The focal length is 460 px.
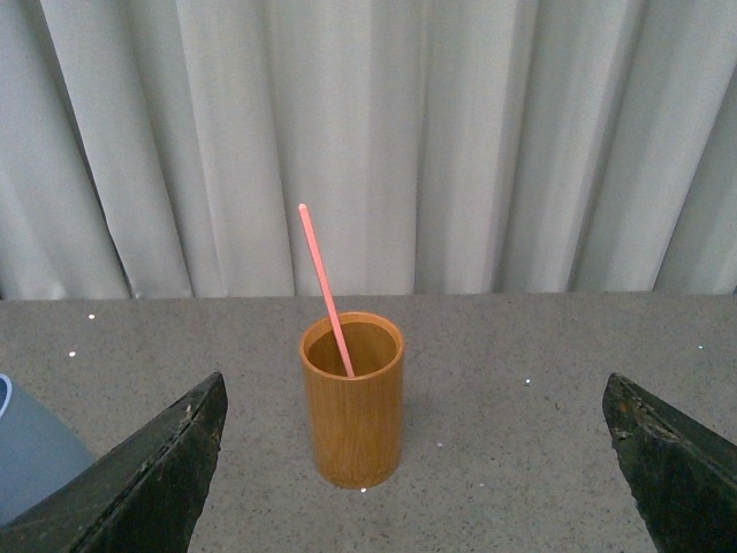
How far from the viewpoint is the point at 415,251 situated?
2.095 ft

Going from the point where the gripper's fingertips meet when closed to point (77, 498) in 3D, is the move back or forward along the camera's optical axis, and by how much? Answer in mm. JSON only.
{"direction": "back", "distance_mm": 35}

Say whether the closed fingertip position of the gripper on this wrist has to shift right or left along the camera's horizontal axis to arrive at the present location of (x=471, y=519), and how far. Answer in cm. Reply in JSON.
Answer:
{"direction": "right", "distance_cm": 7.3}

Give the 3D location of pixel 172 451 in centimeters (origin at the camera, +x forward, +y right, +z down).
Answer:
(7.8, -3.4, 2.9)

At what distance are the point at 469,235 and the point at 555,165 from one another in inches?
5.50

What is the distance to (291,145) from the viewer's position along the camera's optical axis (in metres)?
0.559

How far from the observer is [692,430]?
0.258ft

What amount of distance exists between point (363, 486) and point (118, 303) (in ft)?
1.447

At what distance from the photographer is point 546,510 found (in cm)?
36.8

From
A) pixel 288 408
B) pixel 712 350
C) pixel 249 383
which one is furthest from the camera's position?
pixel 712 350

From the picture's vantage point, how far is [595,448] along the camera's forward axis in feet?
1.374

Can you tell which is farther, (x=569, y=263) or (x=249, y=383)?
(x=569, y=263)

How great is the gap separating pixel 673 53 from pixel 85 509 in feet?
2.135

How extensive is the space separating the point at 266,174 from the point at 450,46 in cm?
25.7

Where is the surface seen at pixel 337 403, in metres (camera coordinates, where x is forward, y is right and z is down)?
(0.332, -0.023, 0.088)

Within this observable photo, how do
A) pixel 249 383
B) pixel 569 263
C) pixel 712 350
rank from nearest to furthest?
pixel 249 383 < pixel 712 350 < pixel 569 263

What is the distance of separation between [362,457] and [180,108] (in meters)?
0.436

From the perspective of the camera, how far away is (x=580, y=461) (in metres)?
0.408

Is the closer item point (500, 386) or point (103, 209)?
point (500, 386)

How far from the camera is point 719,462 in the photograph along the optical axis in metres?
0.071

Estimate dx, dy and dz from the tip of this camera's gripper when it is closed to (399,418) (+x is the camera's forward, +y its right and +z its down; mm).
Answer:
(273, 16, 89)

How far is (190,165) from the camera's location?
562 millimetres

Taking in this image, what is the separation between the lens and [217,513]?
1.207 ft

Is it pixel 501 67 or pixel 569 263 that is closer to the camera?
pixel 501 67

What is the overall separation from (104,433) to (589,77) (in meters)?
0.639

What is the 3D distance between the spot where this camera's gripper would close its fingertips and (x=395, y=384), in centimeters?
25.0

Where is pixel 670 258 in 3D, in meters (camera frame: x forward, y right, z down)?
(0.654, 0.433, -0.034)
